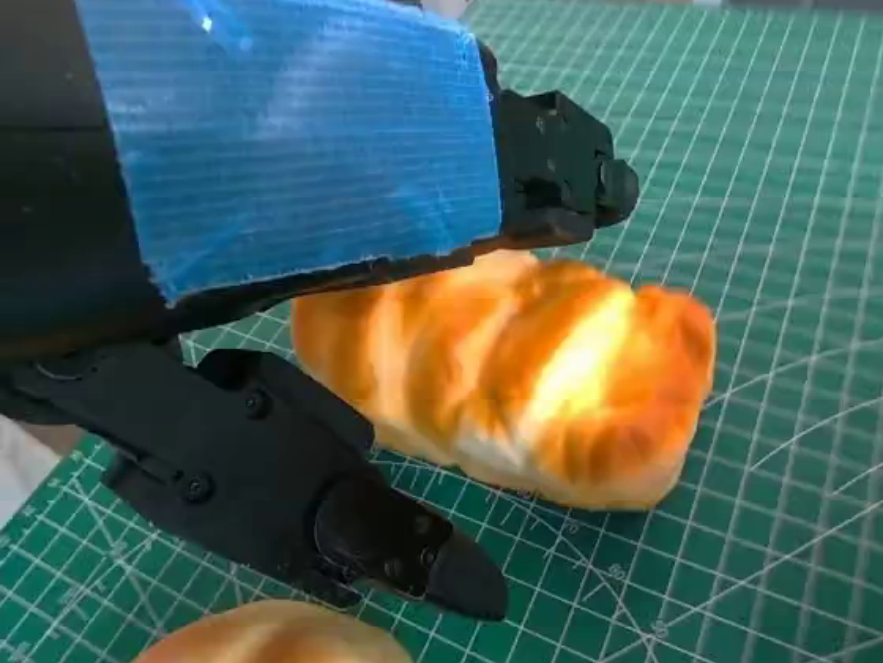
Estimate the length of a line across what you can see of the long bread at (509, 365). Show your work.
Physical span ≈ 10.7 cm
Edges: (293, 305), (698, 418)
Span in pixels = √((698 − 293)² + (418 − 305)²) = 420 px
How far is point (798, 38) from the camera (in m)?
0.265
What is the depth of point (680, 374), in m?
0.140
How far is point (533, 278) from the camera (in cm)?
15.8
